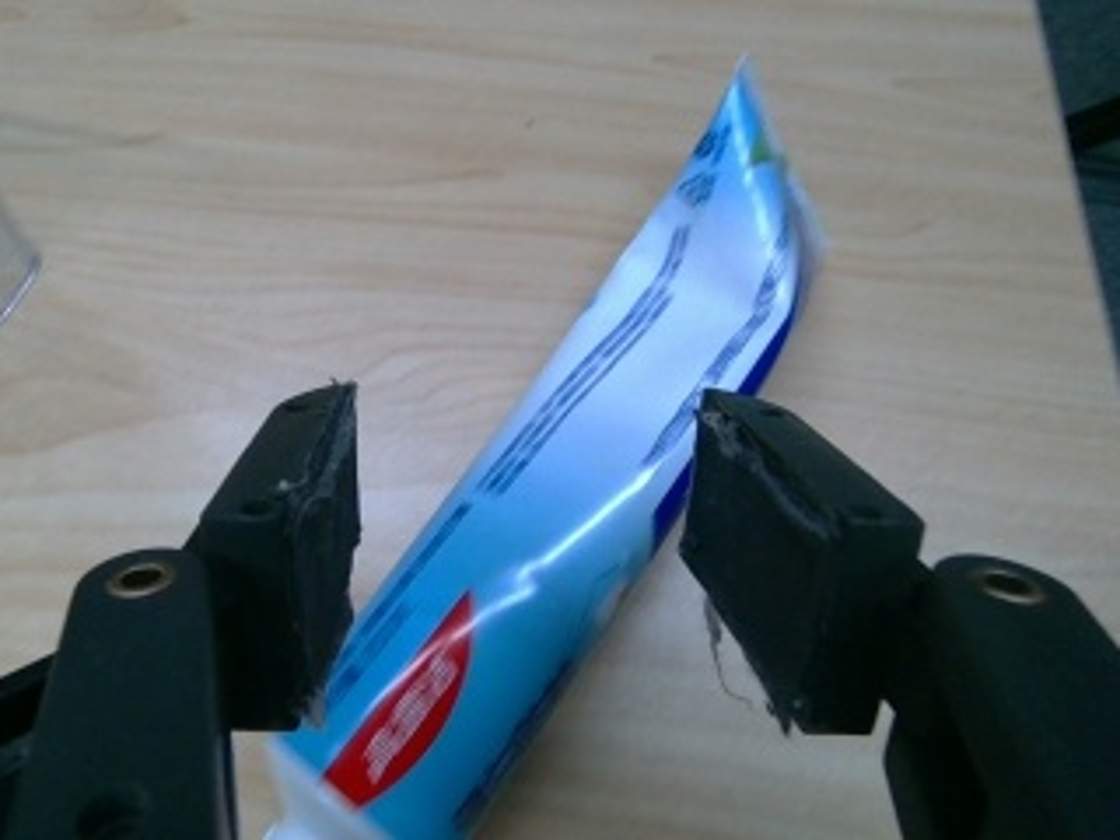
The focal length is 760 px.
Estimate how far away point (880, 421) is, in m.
0.179
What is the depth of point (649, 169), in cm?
22.5
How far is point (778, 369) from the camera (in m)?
0.188
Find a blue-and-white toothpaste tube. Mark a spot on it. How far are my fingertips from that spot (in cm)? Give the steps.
Where the fingertips would meet: at (524, 464), depth ≈ 11.2 cm
Blue-and-white toothpaste tube: at (484, 621), depth ≈ 12.6 cm
Forward = object depth − fingertip depth = 12.6 − 11.2 = 1.4 cm
Right of the fingertips ≈ -0.5 cm
Down from the fingertips ≈ 2.7 cm
Total distance = √(forward² + right² + down²) = √(1.4² + (-0.5)² + 2.7²) = 3.1 cm
